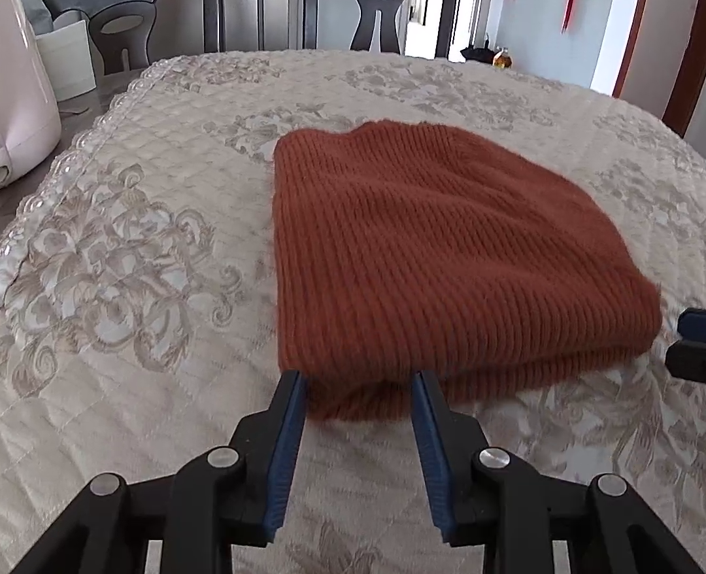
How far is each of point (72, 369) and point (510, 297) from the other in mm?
194

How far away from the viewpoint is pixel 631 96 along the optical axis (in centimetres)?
197.6

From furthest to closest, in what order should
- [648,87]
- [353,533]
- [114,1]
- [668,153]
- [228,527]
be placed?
[648,87] → [114,1] → [668,153] → [353,533] → [228,527]

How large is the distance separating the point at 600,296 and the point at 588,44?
255.8cm

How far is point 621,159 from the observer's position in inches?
13.94

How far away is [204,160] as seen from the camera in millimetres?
282

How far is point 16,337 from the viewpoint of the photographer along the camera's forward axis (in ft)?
0.52

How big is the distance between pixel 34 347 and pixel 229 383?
112 mm

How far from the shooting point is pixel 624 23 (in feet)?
5.05

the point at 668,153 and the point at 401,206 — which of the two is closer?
the point at 401,206

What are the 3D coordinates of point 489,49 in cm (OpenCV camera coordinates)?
(118.7, -204.9, 290.4)

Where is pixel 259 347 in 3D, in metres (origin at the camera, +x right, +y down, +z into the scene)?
(-0.041, 0.027, 0.174)

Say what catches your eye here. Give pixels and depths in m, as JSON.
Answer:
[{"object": "rust-red sweater", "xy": [440, 252], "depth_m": 0.165}]

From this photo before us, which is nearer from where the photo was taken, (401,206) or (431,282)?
(431,282)

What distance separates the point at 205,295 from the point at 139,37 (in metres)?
0.68

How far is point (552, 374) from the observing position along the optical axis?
0.16 m

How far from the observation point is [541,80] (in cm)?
53.0

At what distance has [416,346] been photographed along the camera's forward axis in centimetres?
13.0
